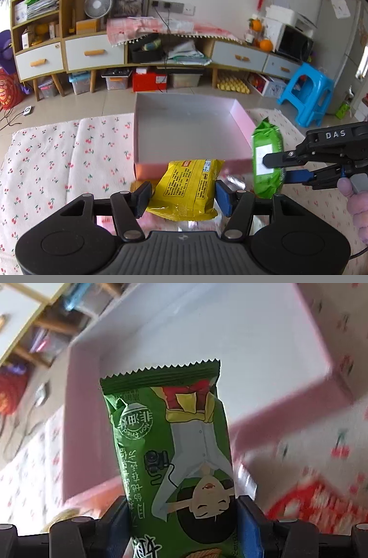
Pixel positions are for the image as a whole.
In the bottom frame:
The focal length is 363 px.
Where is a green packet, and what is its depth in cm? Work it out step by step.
Position in the image: (181, 471)
Opposite edges: (125, 496), (234, 476)
Apparent size = sqrt((234 - 125)^2 + (496 - 476)^2) = 111 px
Actual size: about 3.8 cm
Distance = focal length * actual size / apparent size = 363 * 3.8 / 111 = 12.4 cm
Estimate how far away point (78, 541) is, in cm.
8.2
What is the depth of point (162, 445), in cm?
12.2
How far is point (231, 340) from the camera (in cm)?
29.4
